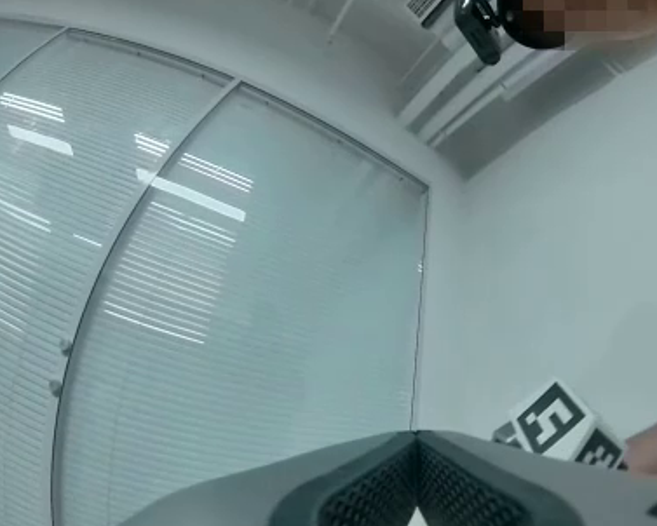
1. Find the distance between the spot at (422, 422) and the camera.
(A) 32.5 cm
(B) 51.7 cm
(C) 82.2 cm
C
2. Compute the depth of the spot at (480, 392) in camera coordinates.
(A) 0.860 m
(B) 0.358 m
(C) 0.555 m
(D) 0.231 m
A
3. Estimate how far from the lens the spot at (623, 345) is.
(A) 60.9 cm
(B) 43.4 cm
B
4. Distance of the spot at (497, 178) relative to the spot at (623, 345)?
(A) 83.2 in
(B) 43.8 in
B
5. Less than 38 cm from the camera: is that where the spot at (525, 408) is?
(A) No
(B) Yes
B
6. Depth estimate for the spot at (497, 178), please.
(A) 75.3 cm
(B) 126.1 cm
B
